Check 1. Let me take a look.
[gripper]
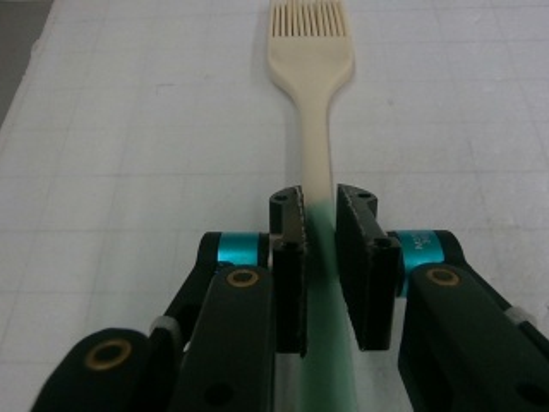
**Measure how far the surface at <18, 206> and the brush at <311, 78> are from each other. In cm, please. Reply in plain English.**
The brush at <311, 78> lies at a distance from the surface at <18, 206> of about 10.6 cm.

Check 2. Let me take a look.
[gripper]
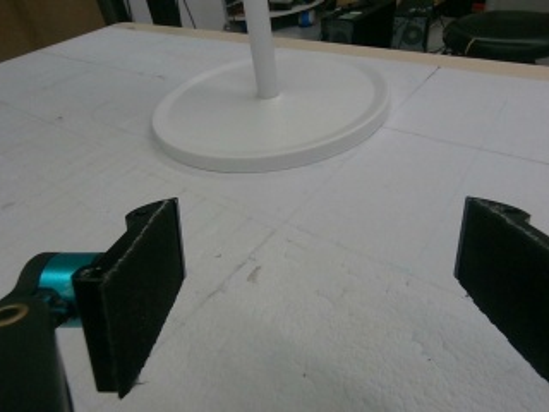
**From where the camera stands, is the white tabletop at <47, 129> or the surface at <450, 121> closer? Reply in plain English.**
Measured from the camera, the closer of the white tabletop at <47, 129> and the surface at <450, 121> is the surface at <450, 121>.

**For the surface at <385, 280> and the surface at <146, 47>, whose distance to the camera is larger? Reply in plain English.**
Checking the surface at <385, 280> against the surface at <146, 47>, the farther from the camera turns out to be the surface at <146, 47>.

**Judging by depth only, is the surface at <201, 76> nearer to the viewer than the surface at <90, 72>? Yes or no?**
yes

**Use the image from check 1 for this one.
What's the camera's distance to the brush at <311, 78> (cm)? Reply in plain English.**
Seen from the camera, the brush at <311, 78> lies at a depth of 12.4 cm.

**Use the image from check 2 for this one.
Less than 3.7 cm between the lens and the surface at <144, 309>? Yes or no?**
no

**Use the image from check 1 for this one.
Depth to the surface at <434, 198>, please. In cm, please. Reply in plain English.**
The camera depth at the surface at <434, 198> is 11.5 cm.

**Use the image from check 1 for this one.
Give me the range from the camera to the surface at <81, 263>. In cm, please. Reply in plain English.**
The surface at <81, 263> is at a depth of 11.3 cm.

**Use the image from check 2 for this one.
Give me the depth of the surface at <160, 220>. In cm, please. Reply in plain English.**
Relative to the camera, the surface at <160, 220> sits at a depth of 9.3 cm.

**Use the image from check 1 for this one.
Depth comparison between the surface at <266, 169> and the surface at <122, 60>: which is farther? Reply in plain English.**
Seen from the camera, of the surface at <266, 169> and the surface at <122, 60> the further one is the surface at <122, 60>.

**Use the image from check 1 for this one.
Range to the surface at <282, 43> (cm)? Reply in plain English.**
In camera coordinates, the surface at <282, 43> has a depth of 13.6 cm.

